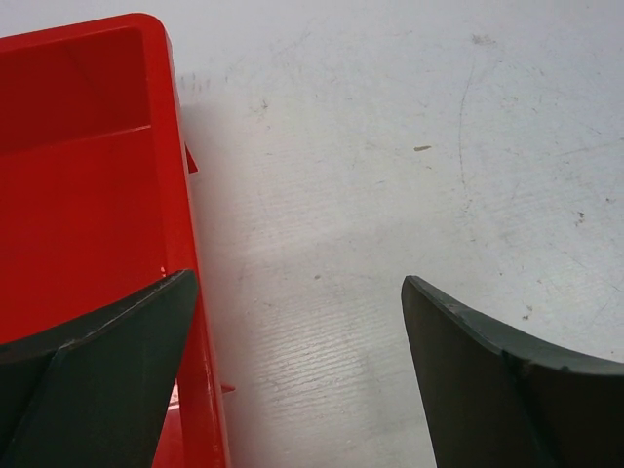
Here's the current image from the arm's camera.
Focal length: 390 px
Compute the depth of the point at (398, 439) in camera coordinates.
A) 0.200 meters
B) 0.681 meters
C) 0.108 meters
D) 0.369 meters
A)
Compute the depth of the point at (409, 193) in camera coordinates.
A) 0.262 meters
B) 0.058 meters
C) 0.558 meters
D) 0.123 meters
A)
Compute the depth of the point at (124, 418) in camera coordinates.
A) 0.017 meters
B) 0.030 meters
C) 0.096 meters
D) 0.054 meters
C)
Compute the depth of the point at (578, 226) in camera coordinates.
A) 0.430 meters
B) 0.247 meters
B)
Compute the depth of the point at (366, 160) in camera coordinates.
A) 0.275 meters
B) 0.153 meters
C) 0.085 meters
A)
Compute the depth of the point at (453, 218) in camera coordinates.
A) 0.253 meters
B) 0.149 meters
A)
